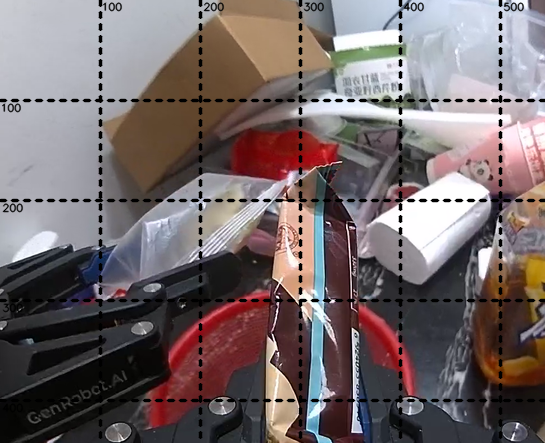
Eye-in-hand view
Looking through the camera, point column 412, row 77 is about 51.4 centimeters away.
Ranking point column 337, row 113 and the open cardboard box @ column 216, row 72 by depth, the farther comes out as point column 337, row 113.
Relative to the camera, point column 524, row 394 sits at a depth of 19.3 centimeters.
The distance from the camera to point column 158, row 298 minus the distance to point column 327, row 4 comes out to -80.3 centimeters.
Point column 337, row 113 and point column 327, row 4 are 79.4 centimeters apart.
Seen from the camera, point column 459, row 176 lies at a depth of 35.4 centimeters.
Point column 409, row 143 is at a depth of 52.0 centimeters.
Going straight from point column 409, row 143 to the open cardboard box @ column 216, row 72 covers 34.6 centimeters.
